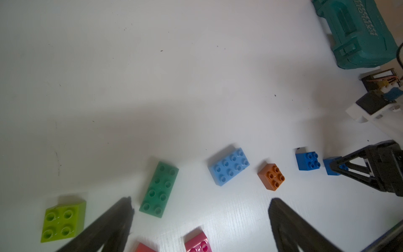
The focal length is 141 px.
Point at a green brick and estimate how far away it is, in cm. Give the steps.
Position in the image: (159, 189)
Edge pixels: (148, 185), (170, 193)
Apparent size = sqrt((170 - 148)^2 + (193 - 185)^2) = 23 px
True size ≈ 3.1 cm
Distance = focal length * true size / apparent size = 141 * 3.1 / 23 = 19.0 cm
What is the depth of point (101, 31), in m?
0.241
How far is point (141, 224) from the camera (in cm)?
19.4
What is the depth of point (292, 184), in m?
0.267
